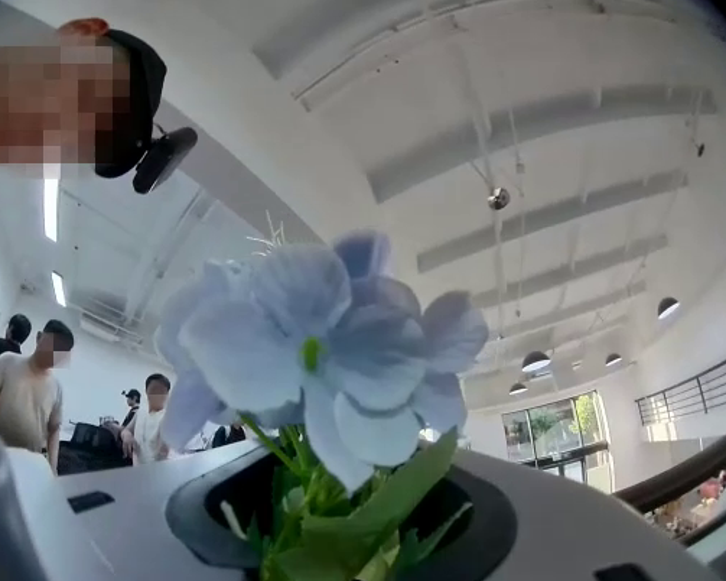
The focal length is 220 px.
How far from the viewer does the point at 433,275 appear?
3.753m

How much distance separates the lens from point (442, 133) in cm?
196.5

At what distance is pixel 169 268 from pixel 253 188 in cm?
330.1

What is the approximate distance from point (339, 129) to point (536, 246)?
3415mm

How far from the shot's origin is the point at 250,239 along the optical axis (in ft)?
8.842

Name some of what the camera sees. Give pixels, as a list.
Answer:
- bloom [316, 336]

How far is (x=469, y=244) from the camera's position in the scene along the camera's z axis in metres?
3.186

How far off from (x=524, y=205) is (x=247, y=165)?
338.5cm

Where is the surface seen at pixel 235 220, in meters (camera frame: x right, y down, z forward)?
(-1.563, -0.928, 2.473)

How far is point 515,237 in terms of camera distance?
2.977 m

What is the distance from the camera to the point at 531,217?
2.826 m

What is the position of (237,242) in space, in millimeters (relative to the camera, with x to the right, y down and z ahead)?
(-1706, -715, 2742)

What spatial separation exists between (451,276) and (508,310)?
5.729ft

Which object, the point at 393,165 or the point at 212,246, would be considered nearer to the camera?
the point at 393,165

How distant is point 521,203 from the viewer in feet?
8.439

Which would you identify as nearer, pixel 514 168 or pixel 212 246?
pixel 514 168

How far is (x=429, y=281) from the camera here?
3.860 metres

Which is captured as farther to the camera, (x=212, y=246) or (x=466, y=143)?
(x=212, y=246)
